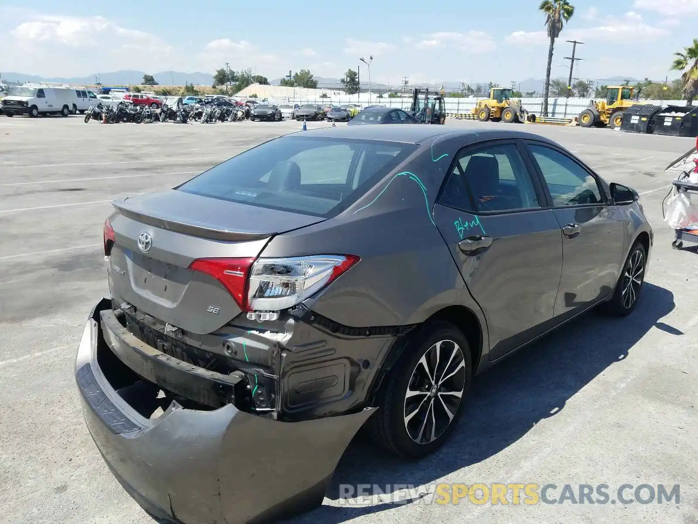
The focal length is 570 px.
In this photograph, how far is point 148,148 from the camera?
2088cm

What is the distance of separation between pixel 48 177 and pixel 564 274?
12.7 metres

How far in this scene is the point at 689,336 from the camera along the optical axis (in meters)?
4.94

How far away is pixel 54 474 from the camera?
2949 mm

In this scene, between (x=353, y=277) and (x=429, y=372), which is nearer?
(x=353, y=277)

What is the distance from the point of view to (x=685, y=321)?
5.27m

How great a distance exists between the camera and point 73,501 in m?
2.75

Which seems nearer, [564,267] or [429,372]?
[429,372]

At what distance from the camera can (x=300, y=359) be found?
7.64ft

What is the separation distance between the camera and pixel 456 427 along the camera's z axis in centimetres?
343

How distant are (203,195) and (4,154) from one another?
17.5 m

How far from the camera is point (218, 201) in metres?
2.95

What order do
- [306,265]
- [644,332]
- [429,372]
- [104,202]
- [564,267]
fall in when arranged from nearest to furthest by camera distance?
[306,265]
[429,372]
[564,267]
[644,332]
[104,202]

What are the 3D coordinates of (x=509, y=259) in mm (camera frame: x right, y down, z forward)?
(956, -17, 3393)

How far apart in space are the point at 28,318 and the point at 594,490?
4571mm

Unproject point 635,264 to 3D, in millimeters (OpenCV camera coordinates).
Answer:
(2621, 26, 5223)

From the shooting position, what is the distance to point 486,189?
11.5 ft

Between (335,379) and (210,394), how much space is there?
20.7 inches

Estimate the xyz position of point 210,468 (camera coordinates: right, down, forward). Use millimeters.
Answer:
(-533, 791, 2189)

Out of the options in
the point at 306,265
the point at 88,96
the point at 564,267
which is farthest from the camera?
the point at 88,96

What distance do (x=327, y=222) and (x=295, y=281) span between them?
1.27ft

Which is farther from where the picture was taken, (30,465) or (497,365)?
(497,365)

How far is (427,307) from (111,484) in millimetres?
1824
